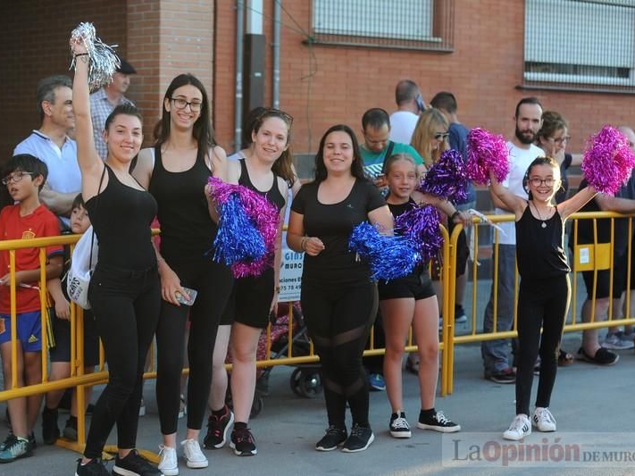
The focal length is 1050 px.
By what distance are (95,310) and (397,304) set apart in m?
1.99

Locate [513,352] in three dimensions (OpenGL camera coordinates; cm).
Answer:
(152, -89, -815)

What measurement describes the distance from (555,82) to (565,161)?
5.17 meters

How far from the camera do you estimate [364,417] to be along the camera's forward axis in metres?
6.06

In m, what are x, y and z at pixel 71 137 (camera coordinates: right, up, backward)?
(-1.65, 0.67, -7.03)

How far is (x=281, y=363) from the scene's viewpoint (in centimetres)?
681

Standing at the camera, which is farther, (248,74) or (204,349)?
(248,74)

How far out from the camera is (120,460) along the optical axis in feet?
17.7

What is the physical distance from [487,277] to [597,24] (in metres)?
4.16

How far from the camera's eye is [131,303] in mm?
5160

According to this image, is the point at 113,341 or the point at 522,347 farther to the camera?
the point at 522,347

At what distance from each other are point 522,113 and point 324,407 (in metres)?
2.81

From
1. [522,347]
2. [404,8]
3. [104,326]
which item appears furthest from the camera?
[404,8]

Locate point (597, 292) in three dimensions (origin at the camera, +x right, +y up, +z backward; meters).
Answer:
(2.28, -0.44, -8.52)

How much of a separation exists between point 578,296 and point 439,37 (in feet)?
11.5

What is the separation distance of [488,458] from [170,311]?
2012mm

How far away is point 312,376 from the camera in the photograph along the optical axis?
23.8 ft

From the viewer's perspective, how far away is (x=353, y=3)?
38.4ft

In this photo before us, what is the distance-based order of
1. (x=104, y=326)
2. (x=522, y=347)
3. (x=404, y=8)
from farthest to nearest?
(x=404, y=8) > (x=522, y=347) > (x=104, y=326)

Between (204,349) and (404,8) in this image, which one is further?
(404,8)

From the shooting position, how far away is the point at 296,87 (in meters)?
11.3

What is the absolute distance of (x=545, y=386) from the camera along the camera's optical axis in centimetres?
651

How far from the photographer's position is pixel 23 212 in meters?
5.84
